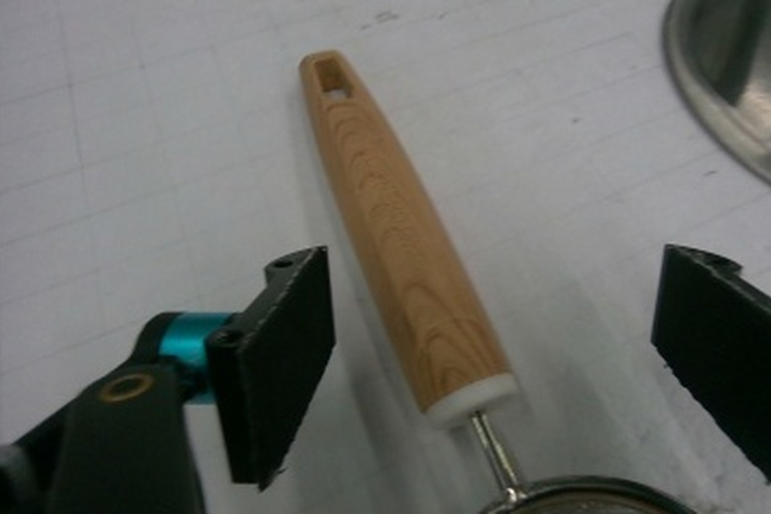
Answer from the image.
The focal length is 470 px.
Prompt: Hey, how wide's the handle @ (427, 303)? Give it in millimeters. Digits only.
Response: 21

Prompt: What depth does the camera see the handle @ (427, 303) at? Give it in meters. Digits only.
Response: 0.097

